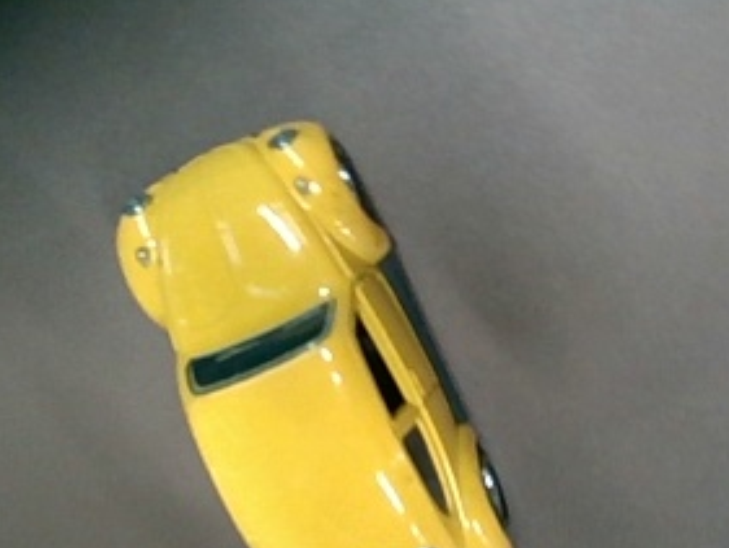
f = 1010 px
1. In this picture, how far from the camera is the surface at (219, 224)?
[A] 9.7 centimeters
[B] 19.7 centimeters
[B] 19.7 centimeters
2. I'd like the distance from the camera to the surface at (89, 531).
[A] 36.4 centimeters
[B] 56.9 centimeters
[C] 14.9 centimeters
[D] 23.3 centimeters
[D] 23.3 centimeters
3. Tell me the distance from the viewpoint to the surface at (681, 209).
[A] 11.2 centimeters
[B] 34.5 centimeters
[C] 19.7 centimeters
[C] 19.7 centimeters
4. How far is the surface at (89, 531) to the surface at (149, 144)?
[A] 14.0 centimeters
[B] 8.6 centimeters
[B] 8.6 centimeters
